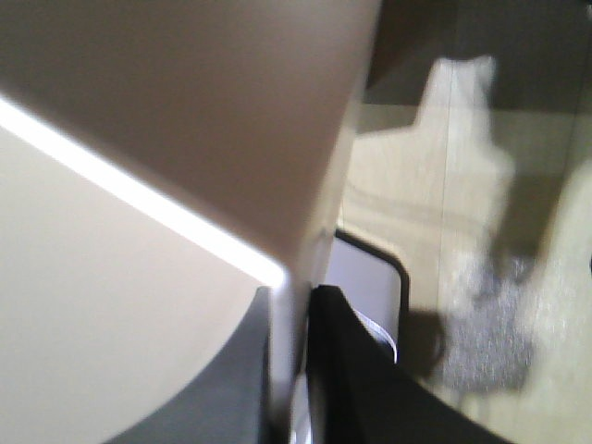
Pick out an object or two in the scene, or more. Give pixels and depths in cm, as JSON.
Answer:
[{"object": "thin bin wall", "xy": [140, 306], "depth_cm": 25.7}]

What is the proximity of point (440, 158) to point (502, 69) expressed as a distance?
14.6cm

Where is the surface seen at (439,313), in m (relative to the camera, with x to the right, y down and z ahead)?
(0.246, 0.182, 0.795)

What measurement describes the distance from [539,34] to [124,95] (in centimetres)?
64.7

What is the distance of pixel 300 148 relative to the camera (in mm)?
129

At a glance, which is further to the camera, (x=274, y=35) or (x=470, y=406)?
(x=470, y=406)

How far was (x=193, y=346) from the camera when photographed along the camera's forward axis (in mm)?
254

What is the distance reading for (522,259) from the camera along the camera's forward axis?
733mm

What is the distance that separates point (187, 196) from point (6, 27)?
0.063 metres

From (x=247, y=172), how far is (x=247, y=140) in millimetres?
18

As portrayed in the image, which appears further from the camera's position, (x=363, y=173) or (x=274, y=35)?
(x=363, y=173)

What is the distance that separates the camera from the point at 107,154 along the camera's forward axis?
0.297 ft

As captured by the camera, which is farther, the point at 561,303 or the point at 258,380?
the point at 561,303

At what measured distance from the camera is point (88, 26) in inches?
4.96

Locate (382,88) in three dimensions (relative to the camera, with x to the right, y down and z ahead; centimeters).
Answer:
(12.5, -17.3, 66.9)

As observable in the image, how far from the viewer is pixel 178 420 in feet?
0.208

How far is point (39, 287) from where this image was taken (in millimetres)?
245

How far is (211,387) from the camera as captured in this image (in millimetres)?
73
